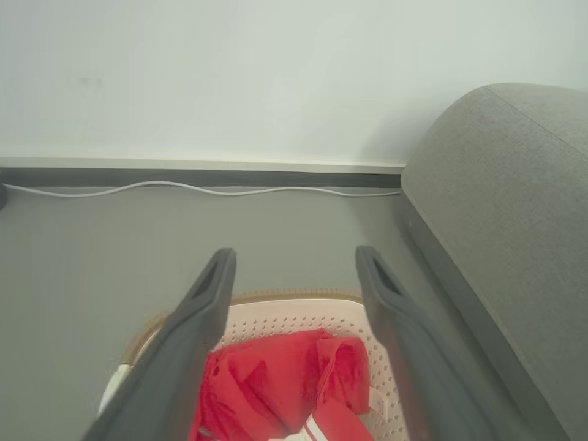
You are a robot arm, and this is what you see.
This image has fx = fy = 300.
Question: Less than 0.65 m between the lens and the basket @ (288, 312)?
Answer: Yes.

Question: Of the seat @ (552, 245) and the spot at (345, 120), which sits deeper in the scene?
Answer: The spot at (345, 120).

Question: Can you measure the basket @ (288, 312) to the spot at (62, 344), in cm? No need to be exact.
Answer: 32 cm.

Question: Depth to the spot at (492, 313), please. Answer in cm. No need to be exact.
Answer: 42 cm.

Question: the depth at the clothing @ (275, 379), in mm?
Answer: 330 mm.

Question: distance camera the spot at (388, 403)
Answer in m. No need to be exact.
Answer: 0.34 m.

